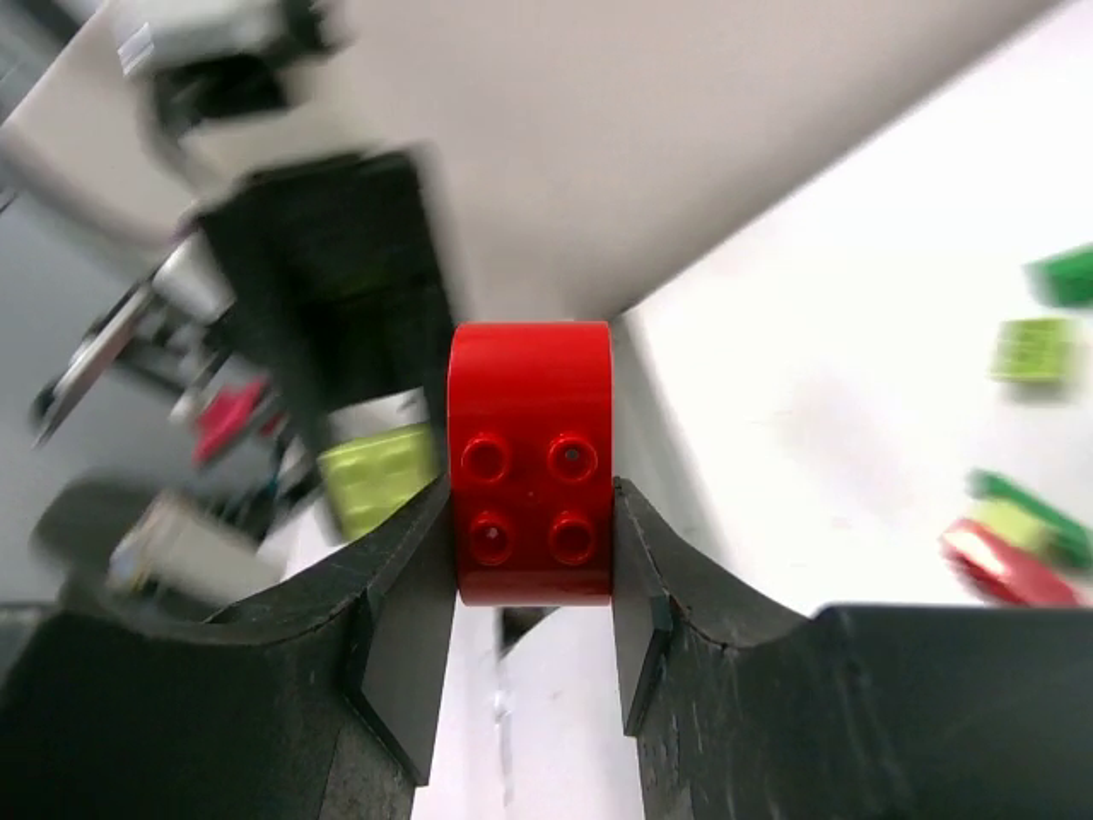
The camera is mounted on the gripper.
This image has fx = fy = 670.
With 12 o'clock as straight ahead, which is closer to the direction of the green lego near <1034, 345> for a viewer in front of the camera looking back at it: 9 o'clock or 3 o'clock?
(1) 3 o'clock
(2) 9 o'clock
2
A gripper starting at the camera moves straight at a fixed speed. Which of the red lego near <530, 385> or the green lego near <1034, 345> takes more time to reach?
(1) the red lego
(2) the green lego
2
Of the two ends of the x-interval covering the red lego near <530, 385> and the green lego near <1034, 345>, which, right or left, is set by the red lego near <530, 385>?
(1) right
(2) left
2
